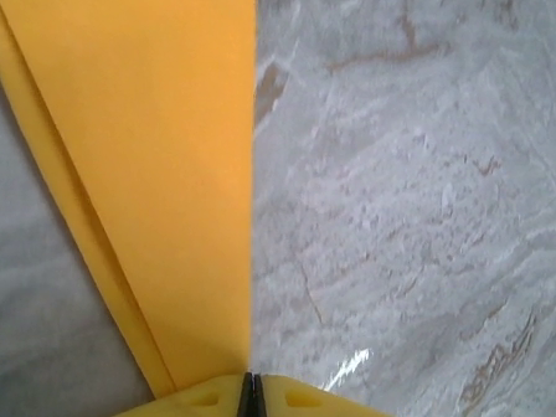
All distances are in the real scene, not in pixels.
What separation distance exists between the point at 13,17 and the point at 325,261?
74 millimetres

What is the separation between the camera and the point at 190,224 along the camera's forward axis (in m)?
0.08

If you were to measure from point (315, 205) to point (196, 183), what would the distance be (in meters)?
0.03

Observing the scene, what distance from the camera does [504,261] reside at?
0.16 metres

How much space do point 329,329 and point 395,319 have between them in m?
0.02

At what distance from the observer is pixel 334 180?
10.7cm

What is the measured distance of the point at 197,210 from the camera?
0.263 feet

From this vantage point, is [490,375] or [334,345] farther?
[490,375]

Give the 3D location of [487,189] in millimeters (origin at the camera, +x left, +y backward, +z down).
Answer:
(-63, -151, -6)

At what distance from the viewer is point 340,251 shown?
4.35 inches

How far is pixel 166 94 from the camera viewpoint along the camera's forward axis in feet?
0.24

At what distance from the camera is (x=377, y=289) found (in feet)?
0.39

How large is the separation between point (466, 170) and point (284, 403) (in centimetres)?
9.4

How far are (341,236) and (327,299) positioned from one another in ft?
0.05

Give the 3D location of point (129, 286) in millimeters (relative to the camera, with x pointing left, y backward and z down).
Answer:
(23, -74, 12)

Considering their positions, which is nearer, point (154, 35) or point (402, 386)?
point (154, 35)

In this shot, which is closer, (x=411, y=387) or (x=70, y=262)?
(x=70, y=262)

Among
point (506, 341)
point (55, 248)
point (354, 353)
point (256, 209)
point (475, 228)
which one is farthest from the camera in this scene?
point (506, 341)

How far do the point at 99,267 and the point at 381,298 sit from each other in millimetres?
73

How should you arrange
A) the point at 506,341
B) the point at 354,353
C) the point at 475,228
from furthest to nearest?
the point at 506,341 > the point at 475,228 > the point at 354,353

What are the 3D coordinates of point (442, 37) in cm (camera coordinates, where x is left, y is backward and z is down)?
(-4.2, -13.0, -4.4)

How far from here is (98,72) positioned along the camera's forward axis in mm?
66

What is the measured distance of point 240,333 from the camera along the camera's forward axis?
8.9cm
